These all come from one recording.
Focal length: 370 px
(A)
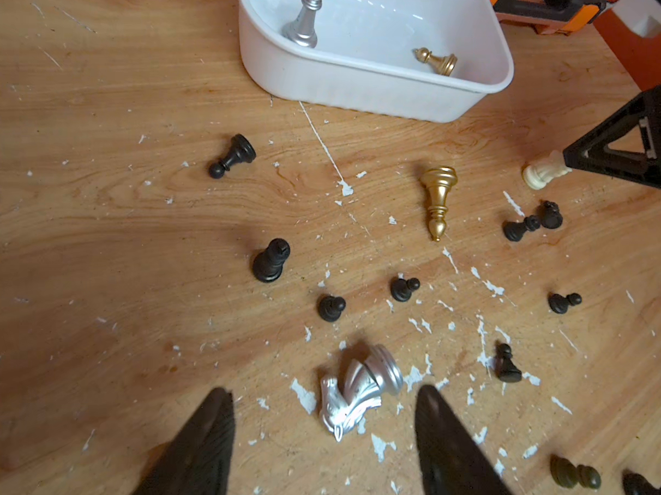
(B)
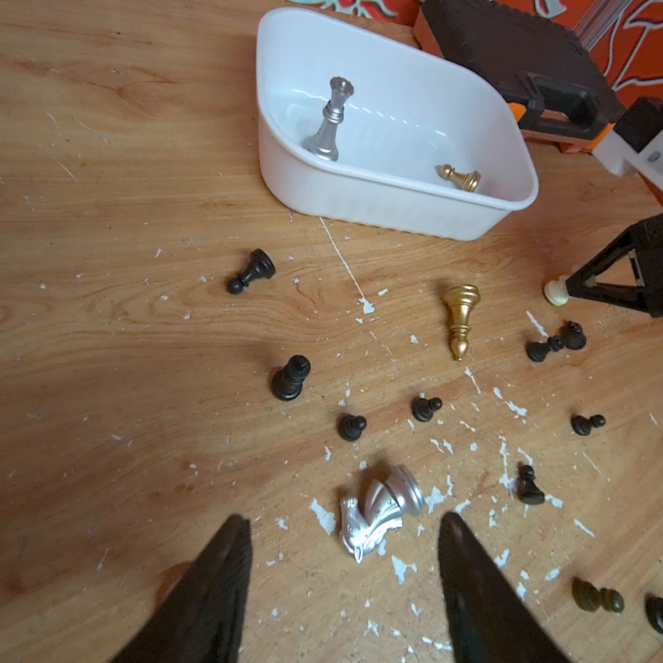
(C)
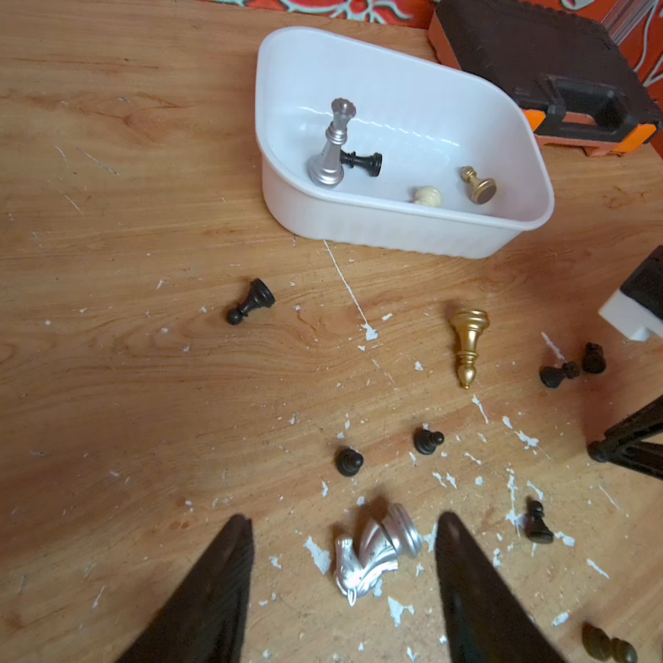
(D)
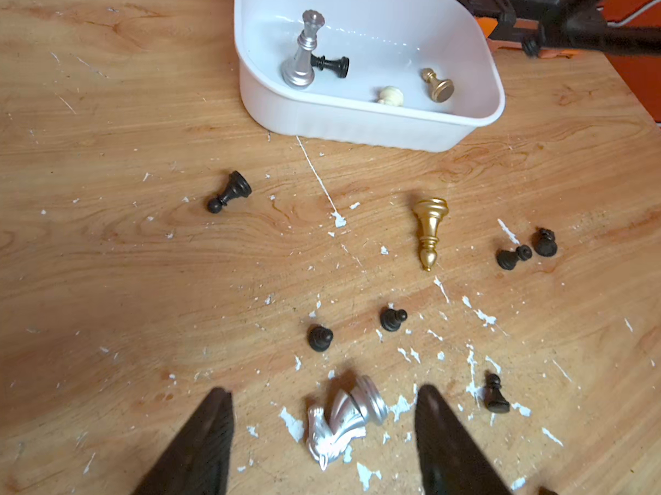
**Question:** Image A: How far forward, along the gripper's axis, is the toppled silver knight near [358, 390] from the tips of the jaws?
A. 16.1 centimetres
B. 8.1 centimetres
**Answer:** B.

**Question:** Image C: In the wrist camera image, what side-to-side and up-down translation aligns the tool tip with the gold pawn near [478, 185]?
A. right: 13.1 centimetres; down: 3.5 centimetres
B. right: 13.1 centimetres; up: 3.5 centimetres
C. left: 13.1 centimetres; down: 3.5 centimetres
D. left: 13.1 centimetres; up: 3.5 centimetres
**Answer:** B.

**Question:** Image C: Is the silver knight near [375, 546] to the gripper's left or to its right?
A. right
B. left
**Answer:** A.

